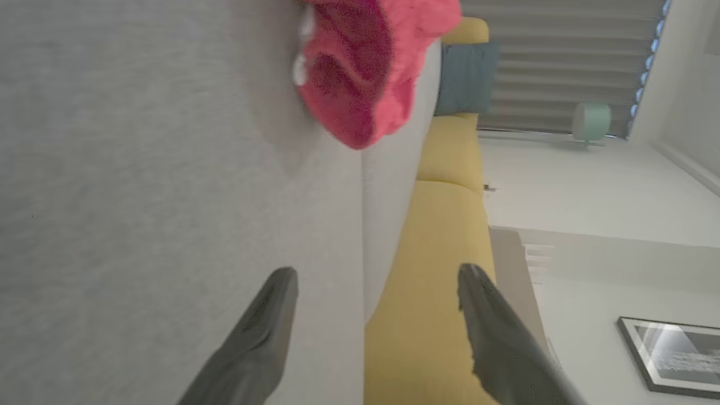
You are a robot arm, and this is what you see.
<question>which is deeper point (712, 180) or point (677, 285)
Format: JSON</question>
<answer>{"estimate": "point (712, 180)"}</answer>
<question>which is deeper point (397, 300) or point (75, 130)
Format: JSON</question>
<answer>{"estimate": "point (397, 300)"}</answer>
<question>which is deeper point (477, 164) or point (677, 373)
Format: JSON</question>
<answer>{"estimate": "point (477, 164)"}</answer>
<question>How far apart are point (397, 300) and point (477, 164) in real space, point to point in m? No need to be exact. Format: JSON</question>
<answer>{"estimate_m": 1.3}</answer>
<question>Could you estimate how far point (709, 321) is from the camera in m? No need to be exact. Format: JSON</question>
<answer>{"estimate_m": 1.8}</answer>
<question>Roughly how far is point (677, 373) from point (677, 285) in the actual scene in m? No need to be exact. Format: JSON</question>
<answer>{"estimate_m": 0.7}</answer>
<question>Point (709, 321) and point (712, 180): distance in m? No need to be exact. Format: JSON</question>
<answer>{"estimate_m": 1.3}</answer>
